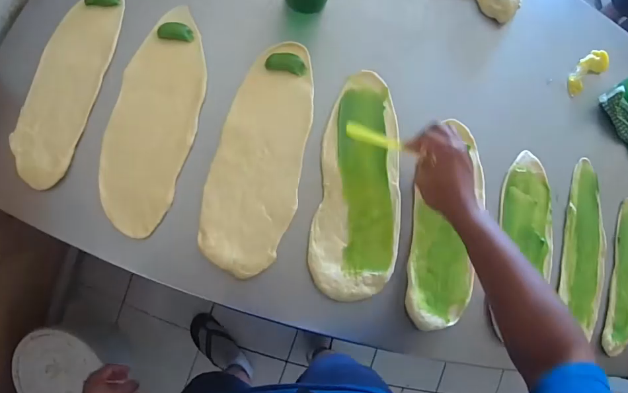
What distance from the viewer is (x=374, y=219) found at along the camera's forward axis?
58.4cm

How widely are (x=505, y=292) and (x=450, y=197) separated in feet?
0.446

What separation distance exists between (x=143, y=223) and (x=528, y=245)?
0.615 meters

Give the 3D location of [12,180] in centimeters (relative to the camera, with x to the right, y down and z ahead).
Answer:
(-48.0, -1.3, 52.1)

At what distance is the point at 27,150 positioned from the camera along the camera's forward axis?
493 millimetres

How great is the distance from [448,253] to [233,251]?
324 mm

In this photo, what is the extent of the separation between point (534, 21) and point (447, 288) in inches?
24.21

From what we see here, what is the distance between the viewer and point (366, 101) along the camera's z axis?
617 millimetres

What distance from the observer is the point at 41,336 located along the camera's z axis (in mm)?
907

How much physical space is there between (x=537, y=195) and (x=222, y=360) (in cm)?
111.1

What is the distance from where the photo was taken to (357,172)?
597mm

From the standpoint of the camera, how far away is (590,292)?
0.660m

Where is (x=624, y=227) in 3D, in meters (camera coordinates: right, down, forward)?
(0.708, 0.094, 0.725)

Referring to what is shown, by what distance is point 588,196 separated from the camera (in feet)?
2.313

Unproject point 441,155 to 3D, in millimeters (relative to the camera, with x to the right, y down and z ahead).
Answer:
(159, -48, 486)

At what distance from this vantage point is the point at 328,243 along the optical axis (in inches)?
22.47

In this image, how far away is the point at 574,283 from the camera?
2.148 feet
